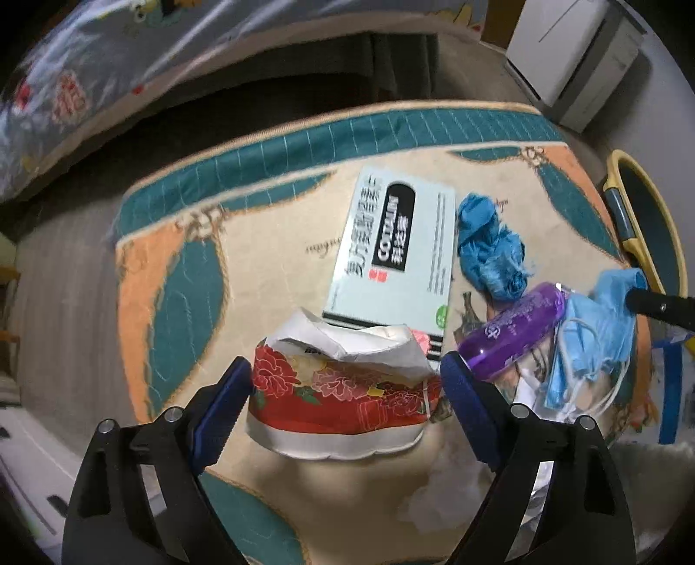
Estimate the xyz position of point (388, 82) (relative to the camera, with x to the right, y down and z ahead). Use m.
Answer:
(0.067, -0.338, 0.344)

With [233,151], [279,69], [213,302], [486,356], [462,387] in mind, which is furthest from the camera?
[279,69]

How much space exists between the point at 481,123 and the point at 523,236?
13.2cm

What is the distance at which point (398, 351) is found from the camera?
0.100 meters

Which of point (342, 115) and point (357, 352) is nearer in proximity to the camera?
point (357, 352)

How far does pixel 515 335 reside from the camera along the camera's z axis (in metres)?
0.135

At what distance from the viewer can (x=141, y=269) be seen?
0.170 meters

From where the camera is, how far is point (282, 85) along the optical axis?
1.766 feet

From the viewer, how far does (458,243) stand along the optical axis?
0.170 meters

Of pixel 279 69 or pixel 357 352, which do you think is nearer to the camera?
pixel 357 352

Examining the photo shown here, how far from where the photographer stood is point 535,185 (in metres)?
0.197

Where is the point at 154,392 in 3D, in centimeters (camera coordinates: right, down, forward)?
(-14.1, 7.6, 14.6)

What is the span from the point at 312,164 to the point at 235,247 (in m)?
0.087

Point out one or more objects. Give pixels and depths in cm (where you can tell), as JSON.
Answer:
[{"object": "pale green box", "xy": [395, 244], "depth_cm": 15.8}, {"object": "white appliance", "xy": [564, 56]}, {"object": "purple wrapper", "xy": [512, 338], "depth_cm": 13.5}, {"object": "red floral paper cup", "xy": [339, 400], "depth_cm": 10.4}, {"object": "blue crumpled wad", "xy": [491, 247], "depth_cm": 15.8}, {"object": "patterned mat", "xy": [269, 244], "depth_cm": 17.8}]

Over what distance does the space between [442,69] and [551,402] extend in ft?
3.007

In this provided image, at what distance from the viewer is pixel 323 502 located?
0.131 m

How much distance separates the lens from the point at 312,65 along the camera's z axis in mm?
330

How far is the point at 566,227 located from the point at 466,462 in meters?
0.221
